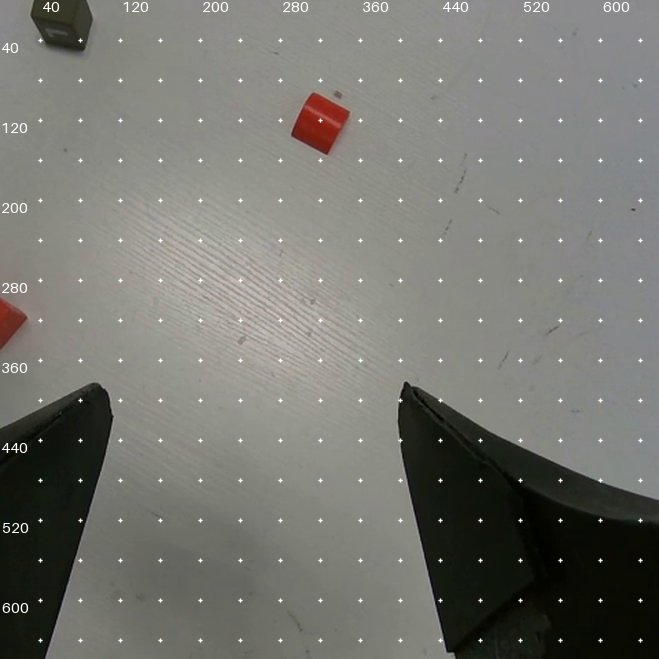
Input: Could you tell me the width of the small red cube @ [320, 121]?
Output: 3.2 cm.
